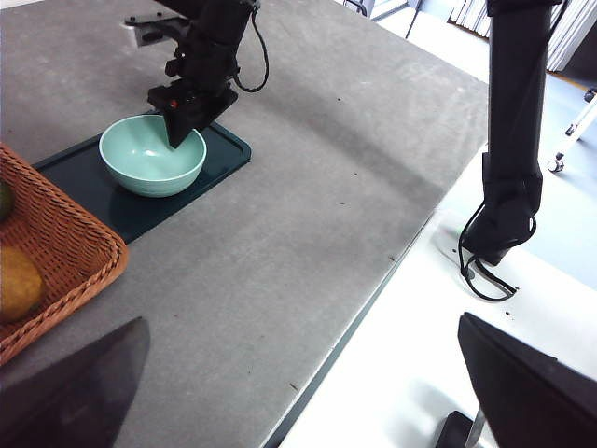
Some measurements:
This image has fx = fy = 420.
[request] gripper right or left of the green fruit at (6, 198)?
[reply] right
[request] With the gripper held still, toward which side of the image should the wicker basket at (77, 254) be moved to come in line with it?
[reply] right
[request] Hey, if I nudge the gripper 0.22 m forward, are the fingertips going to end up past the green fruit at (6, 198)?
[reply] No
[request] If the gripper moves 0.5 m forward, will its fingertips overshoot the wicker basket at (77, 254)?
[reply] Yes
